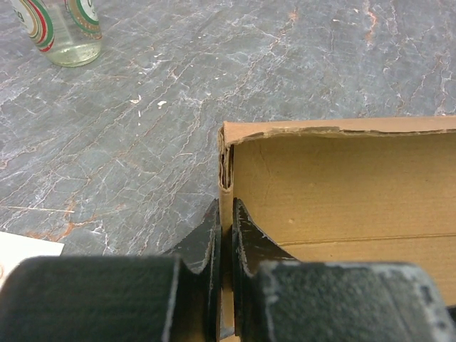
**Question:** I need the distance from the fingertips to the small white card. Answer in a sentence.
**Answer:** It's 0.14 meters.

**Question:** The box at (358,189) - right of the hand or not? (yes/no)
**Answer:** Yes.

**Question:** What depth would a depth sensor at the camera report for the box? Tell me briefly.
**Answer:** 0.18 meters.

